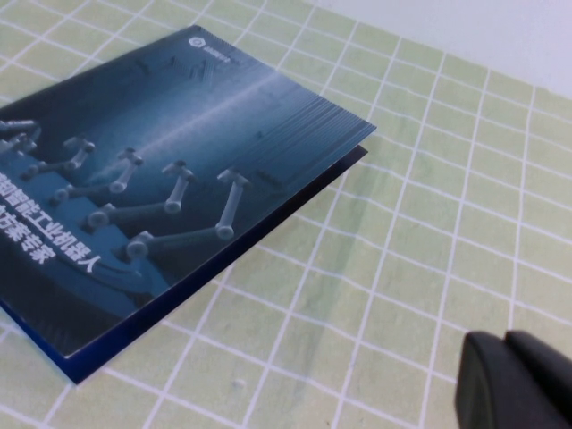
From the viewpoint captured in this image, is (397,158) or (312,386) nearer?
(312,386)

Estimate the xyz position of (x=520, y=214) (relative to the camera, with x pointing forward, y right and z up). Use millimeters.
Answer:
(454, 196, 10)

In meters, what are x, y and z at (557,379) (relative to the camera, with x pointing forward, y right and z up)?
(0.094, 0.047, -0.026)

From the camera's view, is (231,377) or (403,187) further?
(403,187)

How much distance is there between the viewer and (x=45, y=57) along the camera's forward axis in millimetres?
455

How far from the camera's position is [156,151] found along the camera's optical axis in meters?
0.394

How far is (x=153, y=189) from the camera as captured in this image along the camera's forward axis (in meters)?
0.370

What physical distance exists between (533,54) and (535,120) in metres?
0.074

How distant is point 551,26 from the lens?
53.3cm

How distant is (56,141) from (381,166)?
0.828 ft

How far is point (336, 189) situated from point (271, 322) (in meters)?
0.133

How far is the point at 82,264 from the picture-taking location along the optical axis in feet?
1.066

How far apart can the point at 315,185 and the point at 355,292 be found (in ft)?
0.329

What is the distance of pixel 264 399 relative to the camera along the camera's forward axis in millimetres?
317

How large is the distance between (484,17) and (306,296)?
367 mm

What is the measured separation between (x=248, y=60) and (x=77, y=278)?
262 millimetres

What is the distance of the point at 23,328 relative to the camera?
31.5cm

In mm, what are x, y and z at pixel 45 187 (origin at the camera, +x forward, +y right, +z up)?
(356, -156, 25)

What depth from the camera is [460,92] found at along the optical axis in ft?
1.790

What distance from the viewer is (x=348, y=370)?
1.108 ft

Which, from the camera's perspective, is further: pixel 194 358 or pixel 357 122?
pixel 357 122
